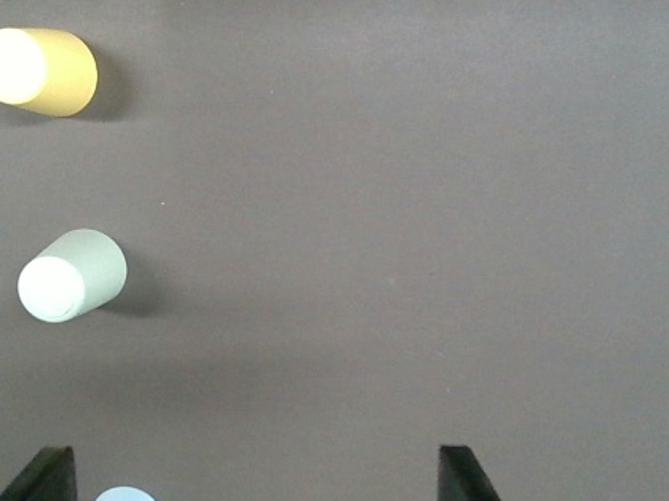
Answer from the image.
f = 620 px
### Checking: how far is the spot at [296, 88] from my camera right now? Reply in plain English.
Depth: 0.543 m.

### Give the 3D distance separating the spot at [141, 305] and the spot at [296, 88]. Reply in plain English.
approx 0.250 m

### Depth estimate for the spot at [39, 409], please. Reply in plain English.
Roughly 0.598 m.

